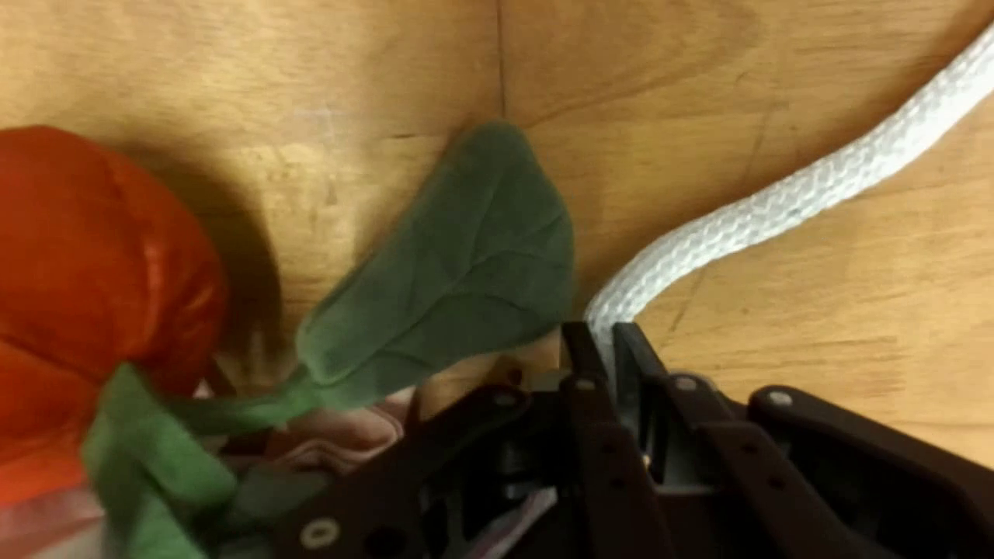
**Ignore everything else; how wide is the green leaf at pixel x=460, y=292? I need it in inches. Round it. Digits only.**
2

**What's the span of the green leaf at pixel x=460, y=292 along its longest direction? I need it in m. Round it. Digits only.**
0.08

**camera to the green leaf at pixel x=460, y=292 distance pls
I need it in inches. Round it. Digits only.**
6

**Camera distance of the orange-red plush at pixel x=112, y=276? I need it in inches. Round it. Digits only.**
5

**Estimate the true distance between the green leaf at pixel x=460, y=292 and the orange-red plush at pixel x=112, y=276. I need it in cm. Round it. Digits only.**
8

